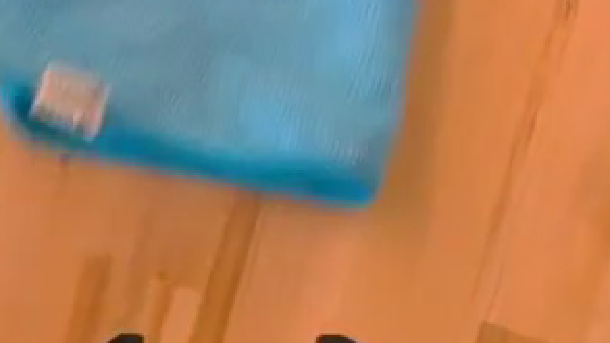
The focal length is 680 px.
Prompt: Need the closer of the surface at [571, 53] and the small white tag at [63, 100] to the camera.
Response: the small white tag at [63, 100]

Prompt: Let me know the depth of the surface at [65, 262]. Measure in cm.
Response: 21 centimetres

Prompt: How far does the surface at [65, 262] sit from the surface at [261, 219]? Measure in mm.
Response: 66 millimetres

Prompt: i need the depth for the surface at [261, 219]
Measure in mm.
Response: 227 millimetres

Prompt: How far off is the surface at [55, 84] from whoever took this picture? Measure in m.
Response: 0.22 metres

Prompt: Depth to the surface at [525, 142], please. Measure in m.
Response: 0.25 metres

